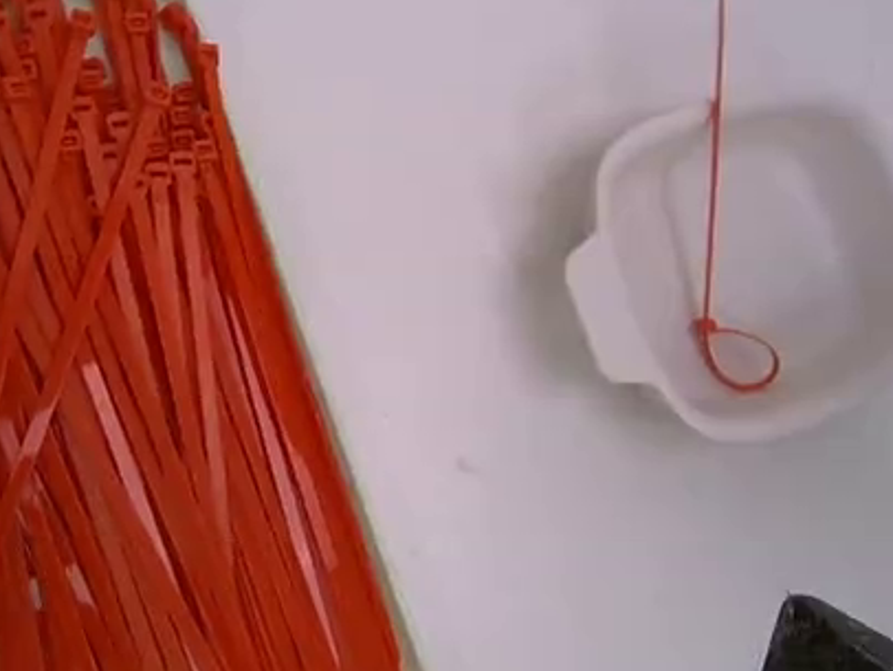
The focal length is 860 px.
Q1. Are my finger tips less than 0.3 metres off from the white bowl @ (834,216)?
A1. No

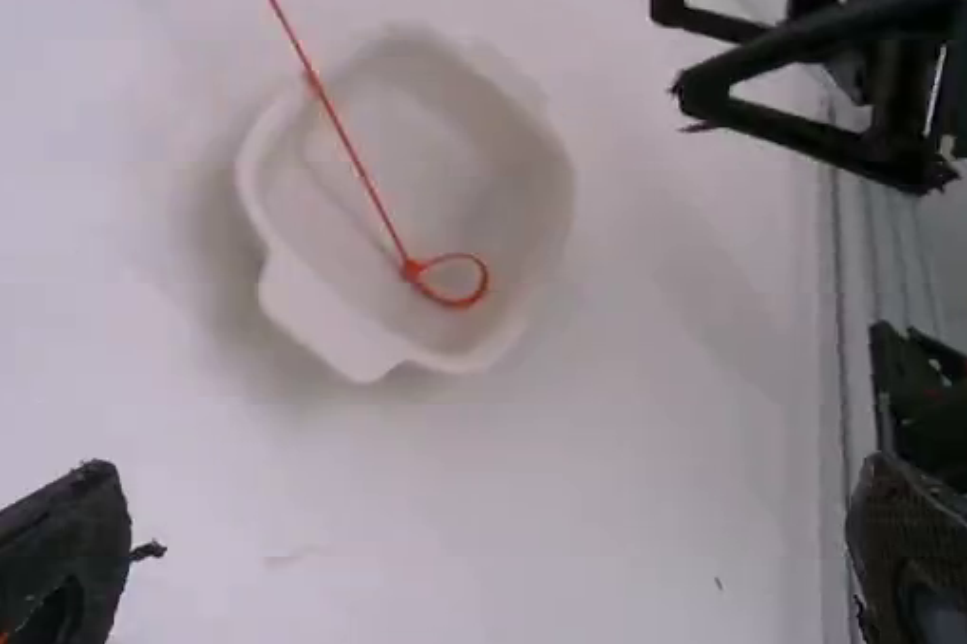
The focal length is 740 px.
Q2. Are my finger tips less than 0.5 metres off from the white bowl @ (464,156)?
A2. Yes

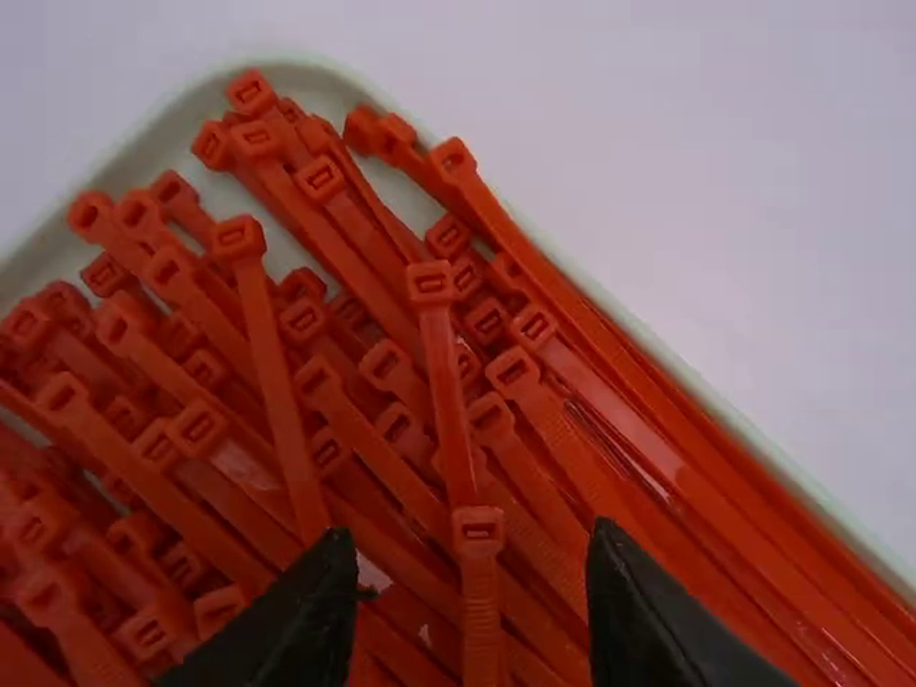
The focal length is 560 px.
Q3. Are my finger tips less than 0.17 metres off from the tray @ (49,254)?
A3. Yes

